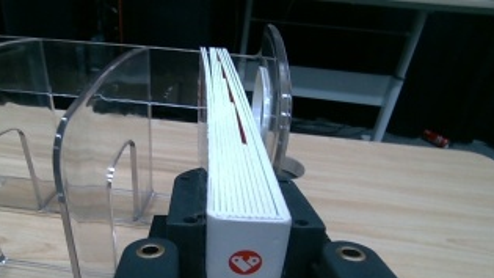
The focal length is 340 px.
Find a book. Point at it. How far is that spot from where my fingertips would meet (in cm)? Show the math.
Where the fingertips would meet: at (230, 208), depth ≈ 11.2 cm
Book: at (248, 220), depth ≈ 7.2 cm
Forward = object depth - fingertip depth = 7.2 - 11.2 = -4.0 cm
Right of the fingertips ≈ 0.1 cm
Down from the fingertips ≈ 0.0 cm
Distance = sqrt(forward^2 + right^2 + down^2) = sqrt((-4.0)^2 + 0.1^2 + 0.0^2) = 4.0 cm
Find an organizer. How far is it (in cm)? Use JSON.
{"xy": [19, 121], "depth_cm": 23.0}
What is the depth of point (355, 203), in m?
0.307
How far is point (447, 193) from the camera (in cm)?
33.0
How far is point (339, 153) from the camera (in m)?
0.385
